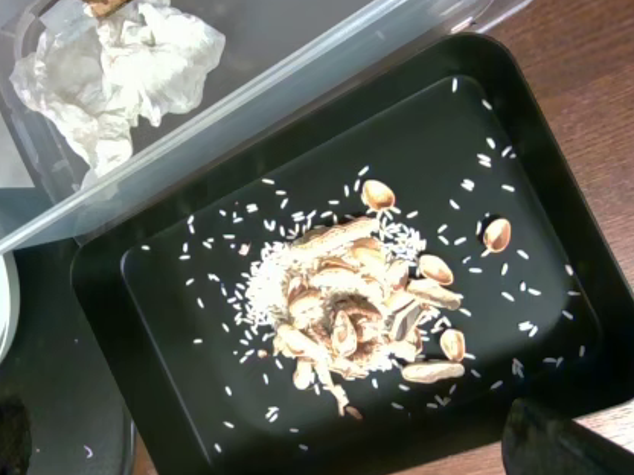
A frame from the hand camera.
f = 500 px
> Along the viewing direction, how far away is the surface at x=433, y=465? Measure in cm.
29.6 cm
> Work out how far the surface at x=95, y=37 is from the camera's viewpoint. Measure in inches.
10.8 in
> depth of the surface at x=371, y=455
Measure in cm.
29.2 cm
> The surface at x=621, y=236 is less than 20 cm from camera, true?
No
